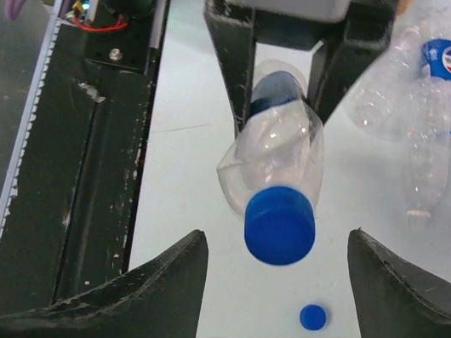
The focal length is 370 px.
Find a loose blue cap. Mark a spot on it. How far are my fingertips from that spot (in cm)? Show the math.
Where the fingertips would meet: at (276, 237), depth ≈ 14.9 cm
Loose blue cap: at (312, 317), depth ≈ 43.6 cm
Forward = object depth − fingertip depth = 43.6 − 14.9 = 28.7 cm
Right of the fingertips ≈ 4.2 cm
Down from the fingertips ≈ 13.0 cm
Distance = √(forward² + right² + down²) = √(28.7² + 4.2² + 13.0²) = 31.8 cm
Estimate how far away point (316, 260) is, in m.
0.466
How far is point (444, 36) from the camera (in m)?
0.587
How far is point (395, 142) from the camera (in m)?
0.551
